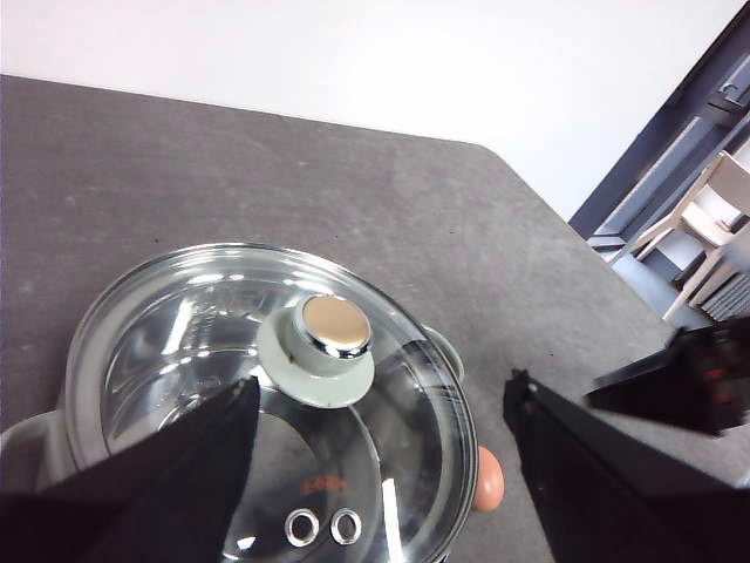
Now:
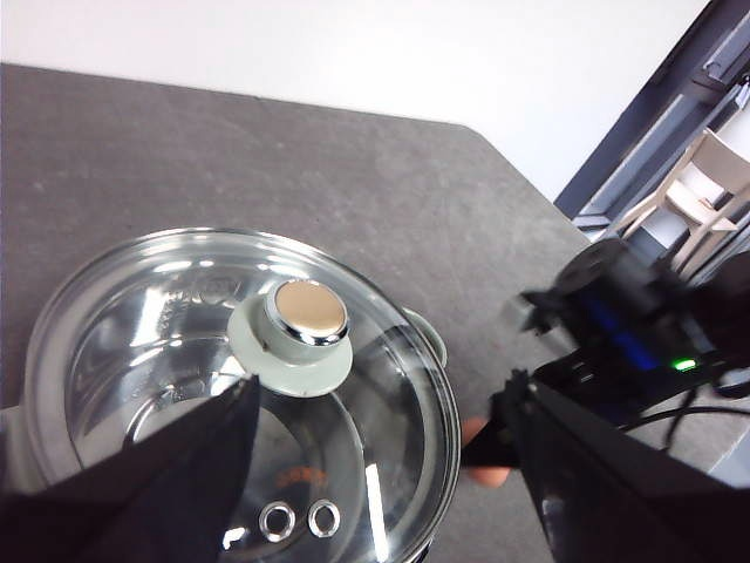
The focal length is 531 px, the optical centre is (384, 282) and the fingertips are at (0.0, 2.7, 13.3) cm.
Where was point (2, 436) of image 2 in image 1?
[41, 439]
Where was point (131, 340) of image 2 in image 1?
[161, 350]
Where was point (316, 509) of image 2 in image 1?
[339, 517]
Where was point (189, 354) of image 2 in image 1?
[215, 365]
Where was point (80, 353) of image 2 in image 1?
[114, 361]
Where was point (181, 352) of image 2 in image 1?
[207, 362]
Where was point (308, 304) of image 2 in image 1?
[334, 318]
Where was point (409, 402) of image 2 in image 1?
[426, 418]
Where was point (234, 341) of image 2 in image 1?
[262, 352]
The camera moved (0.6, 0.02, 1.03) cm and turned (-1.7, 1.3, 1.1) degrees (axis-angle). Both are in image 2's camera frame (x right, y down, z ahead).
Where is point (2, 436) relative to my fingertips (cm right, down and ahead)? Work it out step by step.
Match in image 1: (41, 439)
Lens distortion: small
Without the rotation = (41, 439) rotated by (1.7, -1.3, -1.1) degrees = (30, 431)
Shift in x = 30 - 2 = 28 px
Pixels from centre = 30 - 384 = -354 px
Depth = (focal length × move right - pixels from centre × move ahead) / shift = (531 × 0.6 - (-354) × 1.03) / 28 = (318.6 - (-364.62)) / 28 = 683.22 / 28 = 24.4 cm
Right of the camera = (x - centre x) × depth / focal length = (2 - 384) × 24.4 / 531 = -17.6 cm
Down from the camera = (y - centre y) × depth / focal length = (436 - 282) × 24.4 / 531 = 7.1 cm
From the fingertips = (right, down, depth) - fingertips = (-17.6, 7.1, 24.4) - (0.0, 2.7, 13.3) = (-17.6, 4.4, 11.1) cm
Between the fingers? no
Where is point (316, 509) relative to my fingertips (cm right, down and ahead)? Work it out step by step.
Match in image 1: (339, 517)
Lens distortion: small
Without the rotation = (339, 517) rotated by (1.7, -1.3, -1.1) degrees = (332, 500)
Shift in x = 332 - 316 = 16 px
Pixels from centre = 332 - 384 = -52 px
Depth = (focal length × move right - pixels from centre × move ahead) / shift = (531 × 0.6 - (-52) × 1.03) / 16 = (318.6 - (-53.56)) / 16 = 372.16 / 16 = 23.3 cm
Right of the camera = (x - centre x) × depth / focal length = (316 - 384) × 23.3 / 531 = -3.0 cm
Down from the camera = (y - centre y) × depth / focal length = (509 - 282) × 23.3 / 531 = 10.0 cm
From the fingertips = (right, down, depth) - fingertips = (-3.0, 10.0, 23.3) - (0.0, 2.7, 13.3) = (-3.0, 7.3, 10.0) cm
Between the fingers? no
